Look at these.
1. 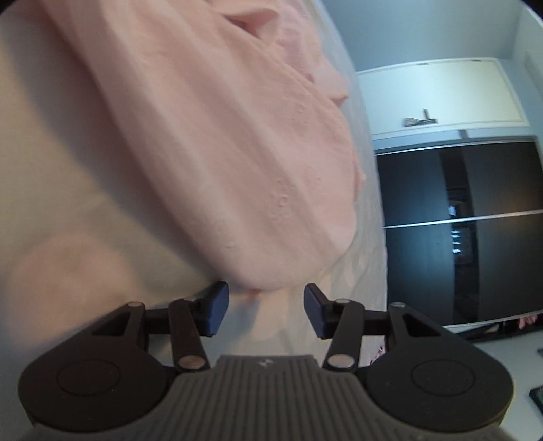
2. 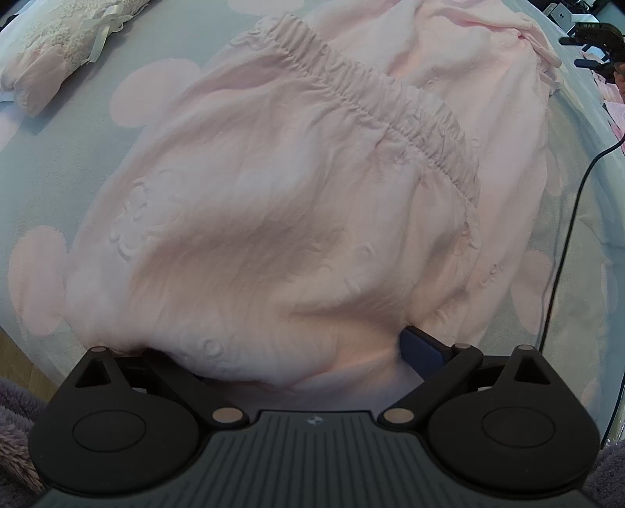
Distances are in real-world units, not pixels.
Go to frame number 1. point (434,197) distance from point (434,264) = 2 feet
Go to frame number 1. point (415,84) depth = 6 feet
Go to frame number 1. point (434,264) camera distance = 6 feet
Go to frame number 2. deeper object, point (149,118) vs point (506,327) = point (506,327)
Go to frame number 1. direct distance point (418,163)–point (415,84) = 3 feet
